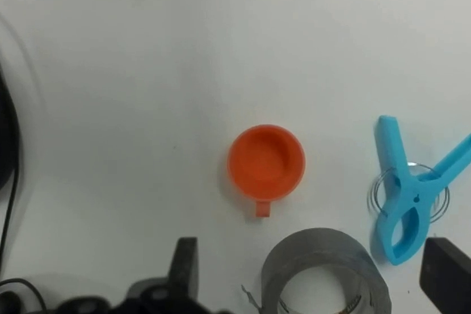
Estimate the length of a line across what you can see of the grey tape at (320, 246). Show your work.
Actual size ≈ 9.6 cm
Opposite edges: (261, 289), (386, 286)
Size in pixels = √((386 - 261)² + (289 - 286)²) = 125 px
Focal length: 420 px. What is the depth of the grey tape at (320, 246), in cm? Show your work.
Distance = focal length · actual size / size in pixels = 420 · 9.6 / 125 = 32.3 cm
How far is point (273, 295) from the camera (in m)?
0.333
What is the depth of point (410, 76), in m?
0.323
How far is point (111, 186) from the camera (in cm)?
36.2
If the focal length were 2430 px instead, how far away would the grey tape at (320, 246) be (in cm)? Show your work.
Distance = focal length · actual size / size in pixels = 2430 · 9.6 / 125 = 186.6 cm
